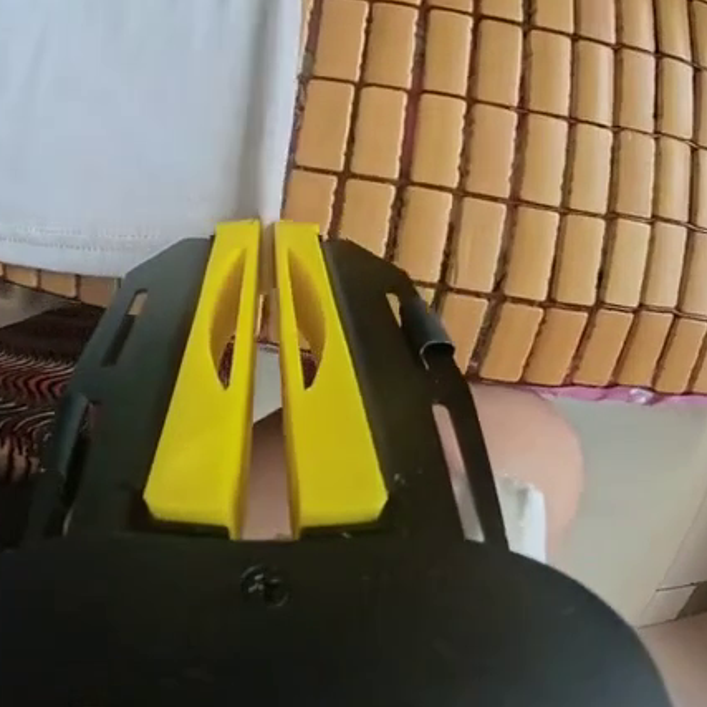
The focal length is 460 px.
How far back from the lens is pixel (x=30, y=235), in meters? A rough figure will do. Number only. 0.18
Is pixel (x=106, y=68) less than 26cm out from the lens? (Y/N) Y
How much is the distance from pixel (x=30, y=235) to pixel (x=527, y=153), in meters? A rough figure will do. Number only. 0.24
